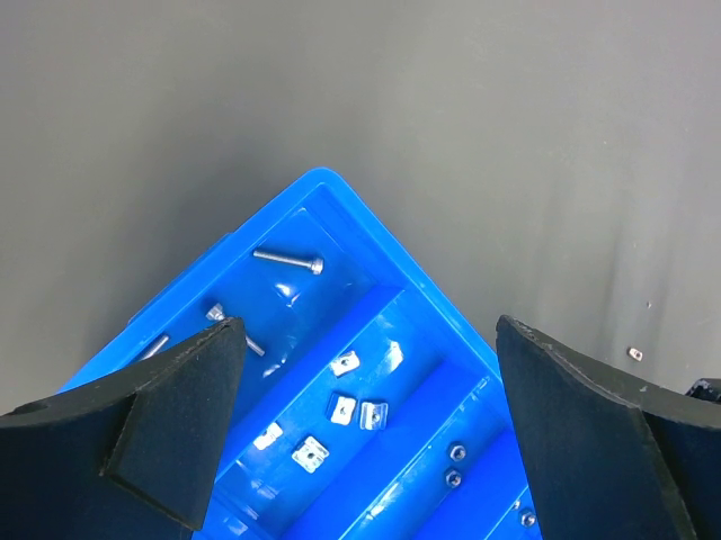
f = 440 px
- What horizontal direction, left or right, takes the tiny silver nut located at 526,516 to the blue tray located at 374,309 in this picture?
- left
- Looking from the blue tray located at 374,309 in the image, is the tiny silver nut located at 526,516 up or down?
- down
